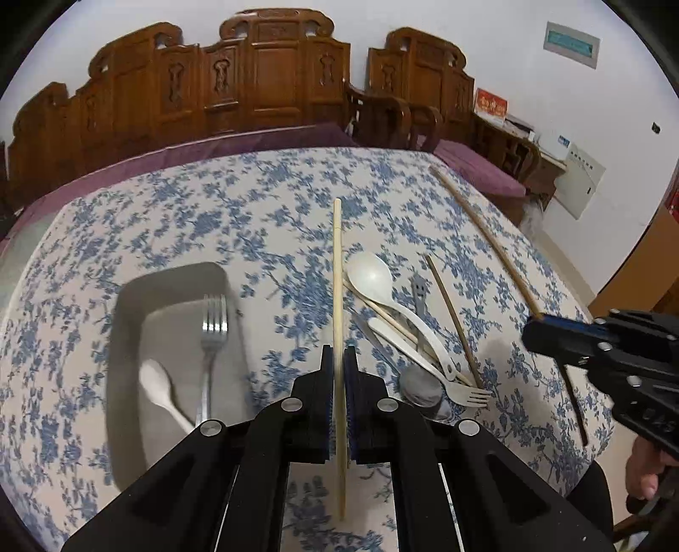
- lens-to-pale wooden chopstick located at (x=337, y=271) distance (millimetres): 150
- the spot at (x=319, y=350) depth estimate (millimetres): 245
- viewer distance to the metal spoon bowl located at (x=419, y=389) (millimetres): 224
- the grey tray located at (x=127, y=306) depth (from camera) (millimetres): 199
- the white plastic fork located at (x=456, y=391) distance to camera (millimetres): 226
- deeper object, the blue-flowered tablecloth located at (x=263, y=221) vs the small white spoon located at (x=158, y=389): blue-flowered tablecloth
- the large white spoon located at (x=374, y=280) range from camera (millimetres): 294
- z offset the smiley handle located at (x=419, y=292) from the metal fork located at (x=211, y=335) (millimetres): 67
